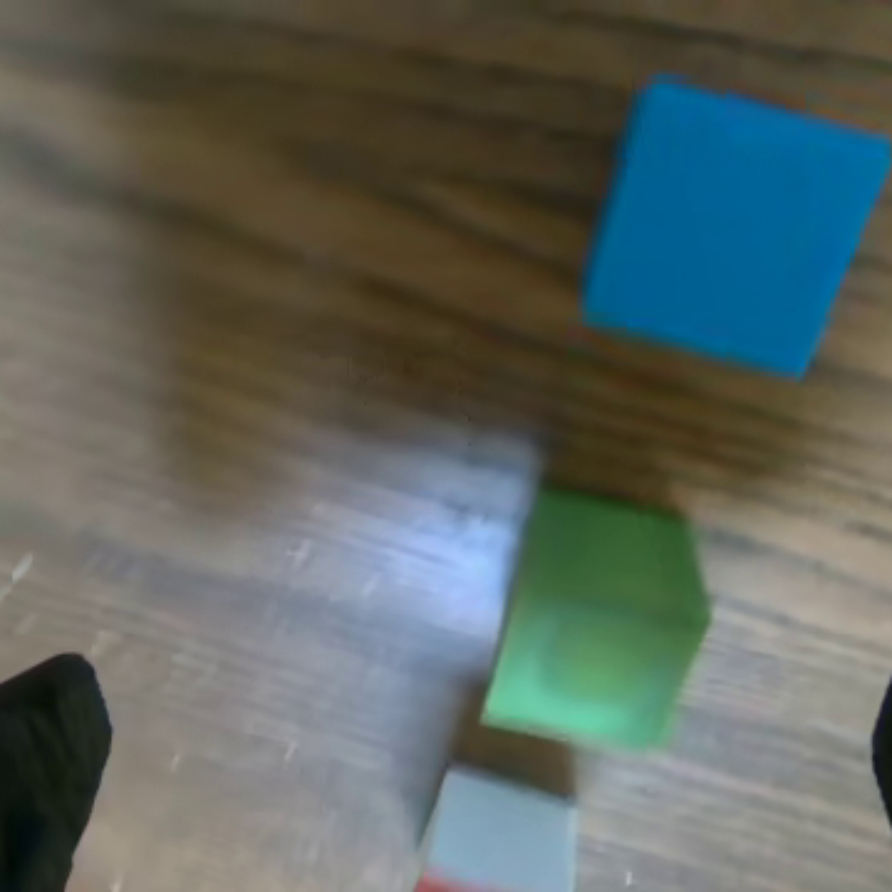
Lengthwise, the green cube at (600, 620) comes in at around 3.7 centimeters.
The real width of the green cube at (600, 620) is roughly 2.6 centimeters.
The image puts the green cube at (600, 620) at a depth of 10.6 centimeters.
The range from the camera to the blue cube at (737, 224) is 8.6 centimeters.
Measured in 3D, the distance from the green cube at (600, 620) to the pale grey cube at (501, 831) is 6.0 centimeters.
